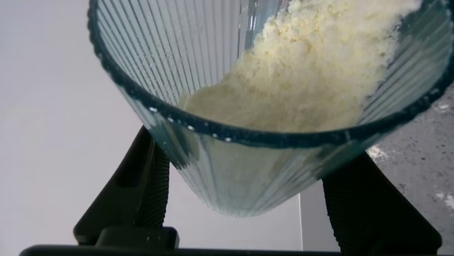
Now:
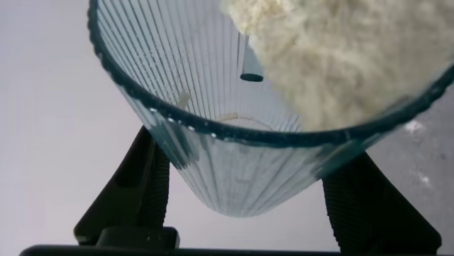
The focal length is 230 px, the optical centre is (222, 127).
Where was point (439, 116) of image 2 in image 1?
[405, 141]
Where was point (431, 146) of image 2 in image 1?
[393, 171]
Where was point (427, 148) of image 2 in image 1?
[388, 174]
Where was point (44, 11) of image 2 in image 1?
out of view
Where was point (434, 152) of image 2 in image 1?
[395, 178]
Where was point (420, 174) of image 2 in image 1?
hidden
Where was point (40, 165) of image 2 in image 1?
out of view
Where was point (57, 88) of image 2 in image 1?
out of view
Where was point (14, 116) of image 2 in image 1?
out of view
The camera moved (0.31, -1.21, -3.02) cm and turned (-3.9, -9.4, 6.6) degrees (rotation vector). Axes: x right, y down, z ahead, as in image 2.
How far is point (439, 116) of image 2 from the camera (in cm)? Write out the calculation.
Same point in image 1: (405, 141)
Lens distortion: small
Corrected for the turn = (405, 141) rotated by (3.9, 9.4, -6.6) degrees = (476, 99)
Disparity in x = 476 − 439 = 37 px
Pixels from centre = 476 − 222 = 254 px
Depth = (focal length × move right − pixels from centre × move ahead) ÷ disparity = (230 × 0.31 − 254 × (-3.02)) ÷ 37 = (71.3 − (-767.08)) ÷ 37 = 838.38 ÷ 37 = 22.7 cm
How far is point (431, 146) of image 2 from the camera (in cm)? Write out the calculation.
Same point in image 1: (393, 171)
Lens distortion: small
Corrected for the turn = (393, 171) rotated by (3.9, 9.4, -6.6) degrees = (462, 135)
Disparity in x = 462 − 431 = 31 px
Pixels from centre = 462 − 222 = 240 px
Depth = (focal length × move right − pixels from centre × move ahead) ÷ disparity = (230 × 0.31 − 240 × (-3.02)) ÷ 31 = (71.3 − (-724.8)) ÷ 31 = 796.1 ÷ 31 = 25.7 cm
